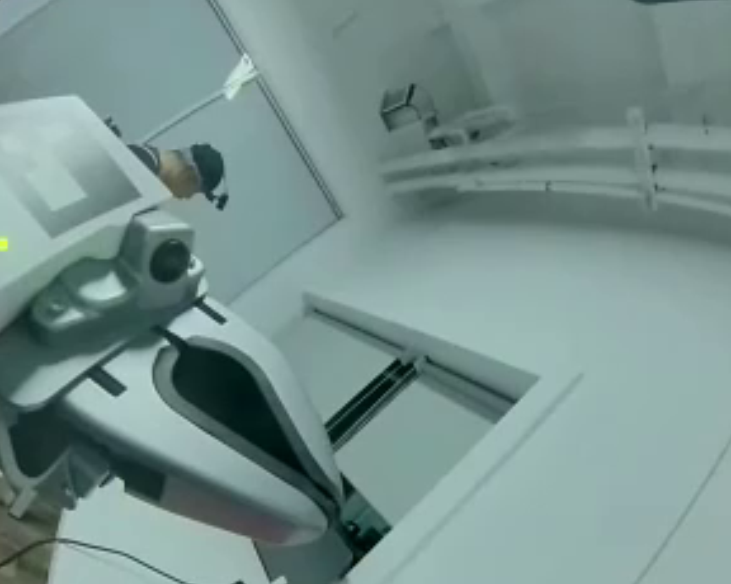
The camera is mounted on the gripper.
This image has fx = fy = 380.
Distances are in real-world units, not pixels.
Give an estimate of the distance between the spot at pixel (427,344) and the spot at pixel (409,435). Answer in a sentence. -> The Euclidean distance from the spot at pixel (427,344) to the spot at pixel (409,435) measures 0.42 m.
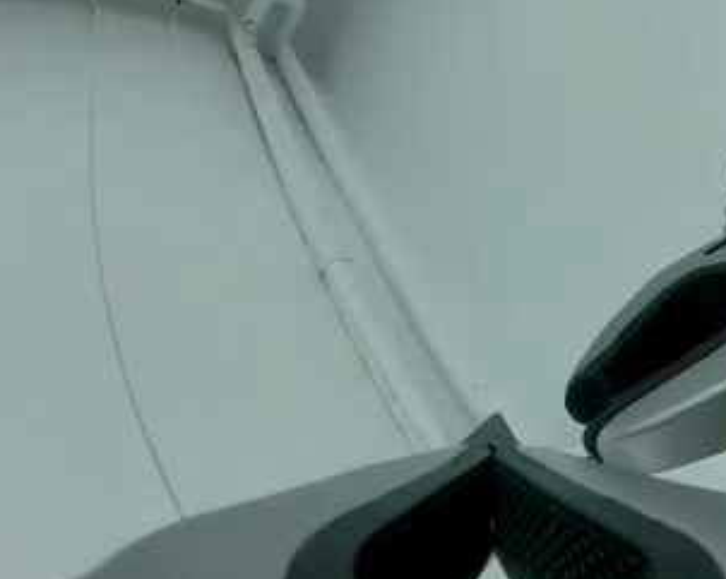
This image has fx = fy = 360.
Give an estimate of the distance between the spot at pixel (472,279) and the spot at pixel (599,34). Answer in a sentence. -> The Euclidean distance from the spot at pixel (472,279) to the spot at pixel (599,34) measures 0.81 m.
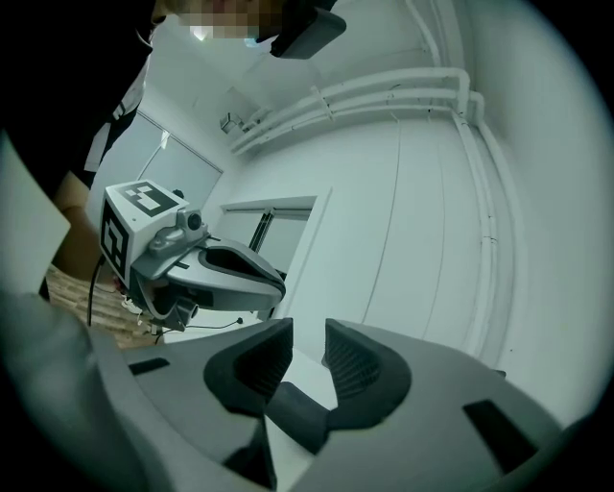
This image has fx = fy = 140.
Give an estimate of the distance between the spot at pixel (271,127) and the spot at pixel (295,166). Answer in a sentence. -> The Euclidean distance from the spot at pixel (271,127) to the spot at pixel (295,166) measures 0.91 m.
